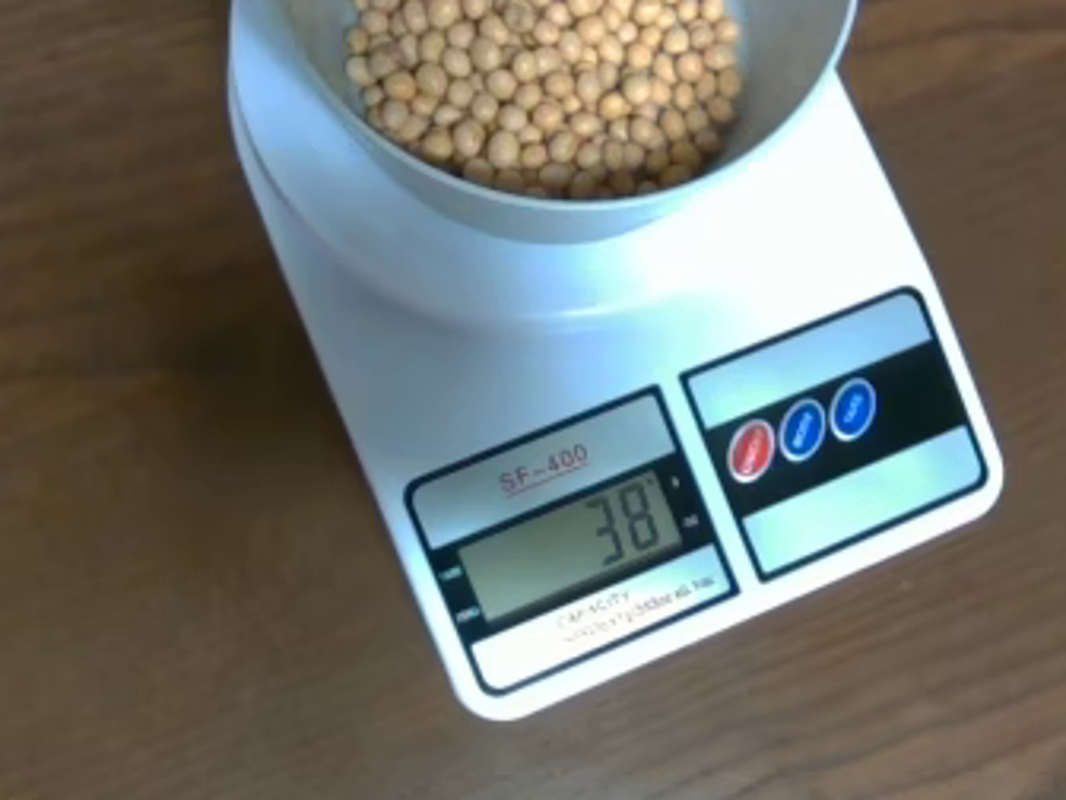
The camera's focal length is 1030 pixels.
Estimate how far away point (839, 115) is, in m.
0.266
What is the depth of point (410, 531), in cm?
24.4
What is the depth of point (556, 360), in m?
0.250
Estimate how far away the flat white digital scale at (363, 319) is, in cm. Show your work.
Physical size: about 15.1 cm
Opposite edges: (318, 357), (892, 195)
Size in the image = sqrt((892 - 318)^2 + (357 - 195)^2) = 596 px
Distance = focal length * physical size / size in the image = 1030 * 15.1 / 596 = 26.1 cm
